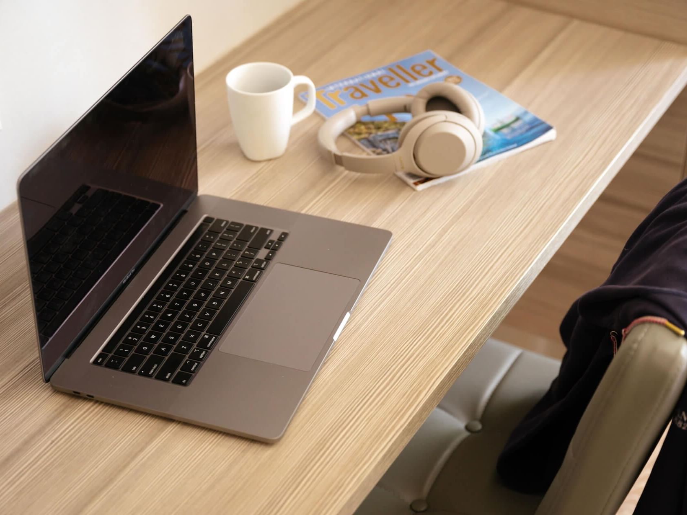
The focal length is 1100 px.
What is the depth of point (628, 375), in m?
0.875
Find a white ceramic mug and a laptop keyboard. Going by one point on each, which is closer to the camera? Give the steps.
White ceramic mug: at (265, 107), depth ≈ 121.5 cm
Laptop keyboard: at (191, 302), depth ≈ 107.4 cm
Comparison: 107.4 < 121.5
Closer to the camera: laptop keyboard
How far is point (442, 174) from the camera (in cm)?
121.8
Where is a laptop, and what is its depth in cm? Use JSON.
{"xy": [179, 267], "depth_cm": 111.3}
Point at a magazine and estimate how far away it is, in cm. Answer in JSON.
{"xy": [410, 81], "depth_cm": 137.8}
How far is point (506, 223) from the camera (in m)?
1.167
